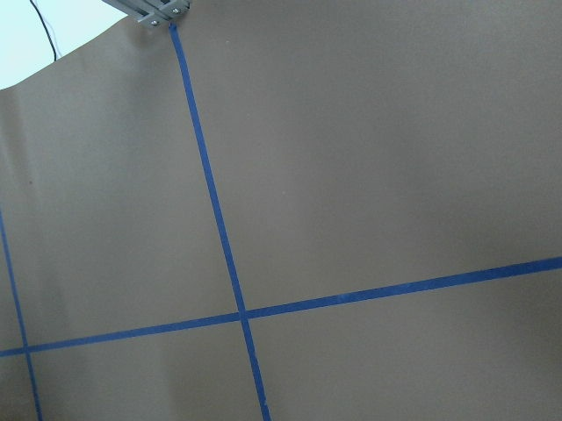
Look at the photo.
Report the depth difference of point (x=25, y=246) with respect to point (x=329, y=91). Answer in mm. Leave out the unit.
198
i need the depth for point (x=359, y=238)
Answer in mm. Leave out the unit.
419
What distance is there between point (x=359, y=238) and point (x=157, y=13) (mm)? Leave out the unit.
356
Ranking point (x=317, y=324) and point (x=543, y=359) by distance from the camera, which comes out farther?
point (x=317, y=324)
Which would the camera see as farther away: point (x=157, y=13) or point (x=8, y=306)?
point (x=8, y=306)
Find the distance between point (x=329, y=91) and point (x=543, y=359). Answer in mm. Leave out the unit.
322
